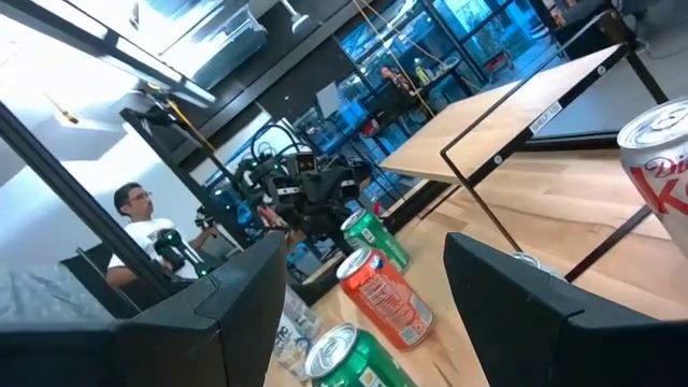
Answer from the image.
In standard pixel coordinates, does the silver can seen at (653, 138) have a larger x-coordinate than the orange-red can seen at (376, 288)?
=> yes
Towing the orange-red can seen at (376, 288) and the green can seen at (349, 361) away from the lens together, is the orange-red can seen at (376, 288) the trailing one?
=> no
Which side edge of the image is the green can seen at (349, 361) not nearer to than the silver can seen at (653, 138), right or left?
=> right
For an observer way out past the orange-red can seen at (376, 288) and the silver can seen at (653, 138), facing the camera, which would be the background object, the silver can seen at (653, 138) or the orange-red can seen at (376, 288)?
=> the silver can
